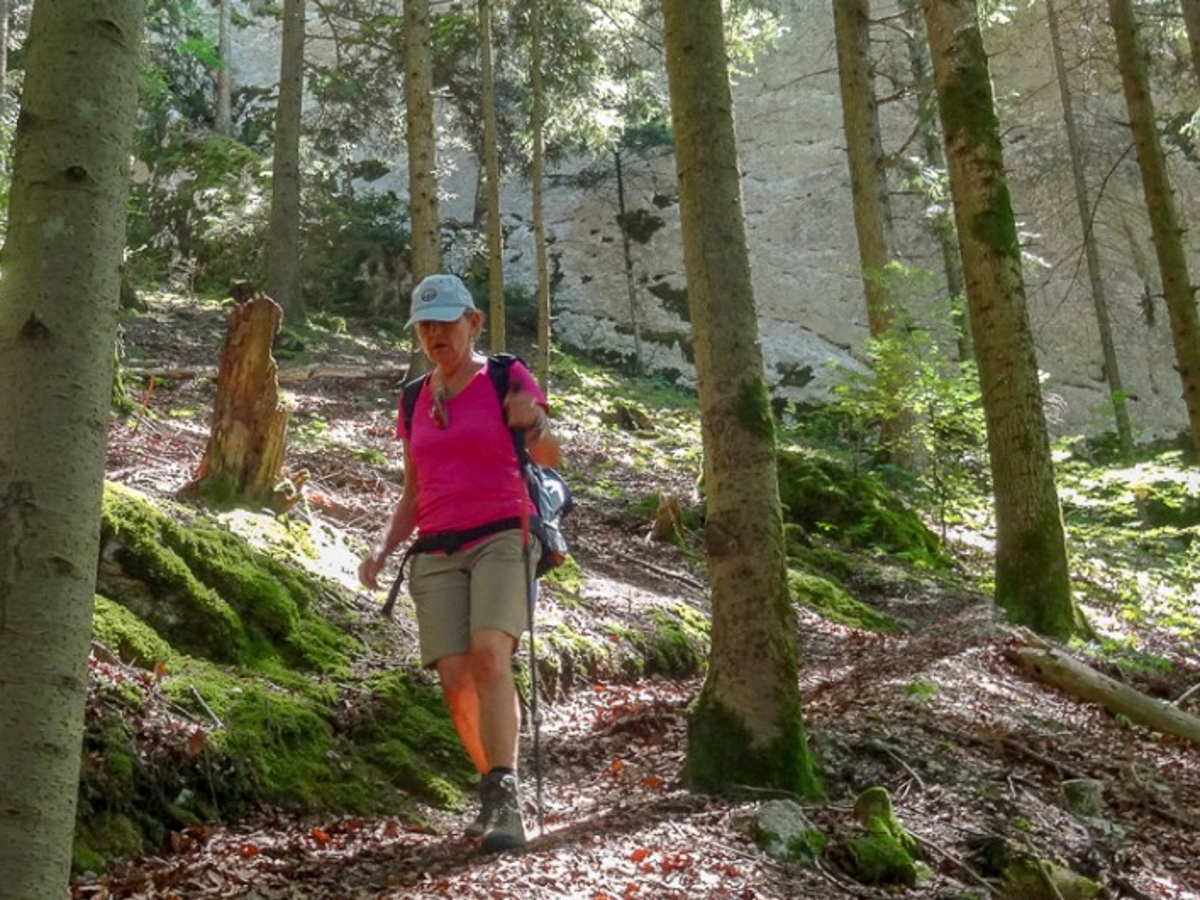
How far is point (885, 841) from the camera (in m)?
4.80
